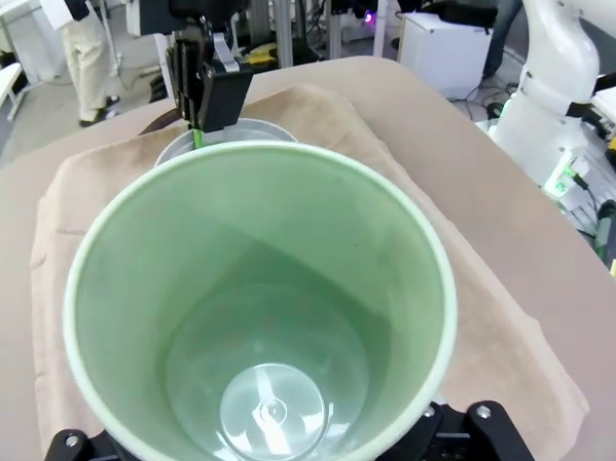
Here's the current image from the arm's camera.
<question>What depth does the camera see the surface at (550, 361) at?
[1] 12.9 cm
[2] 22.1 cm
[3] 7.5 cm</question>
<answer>[2]</answer>
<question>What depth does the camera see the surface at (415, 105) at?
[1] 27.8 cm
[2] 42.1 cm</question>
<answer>[2]</answer>
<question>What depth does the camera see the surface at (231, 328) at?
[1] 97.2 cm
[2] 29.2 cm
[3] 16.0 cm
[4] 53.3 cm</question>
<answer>[3]</answer>
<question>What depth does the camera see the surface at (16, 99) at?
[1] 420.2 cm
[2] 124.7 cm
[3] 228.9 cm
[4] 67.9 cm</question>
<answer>[3]</answer>
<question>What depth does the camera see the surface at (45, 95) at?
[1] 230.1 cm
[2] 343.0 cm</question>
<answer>[1]</answer>
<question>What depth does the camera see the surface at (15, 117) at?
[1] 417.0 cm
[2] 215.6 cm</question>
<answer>[2]</answer>
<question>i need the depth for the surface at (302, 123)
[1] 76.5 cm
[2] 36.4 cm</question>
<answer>[2]</answer>
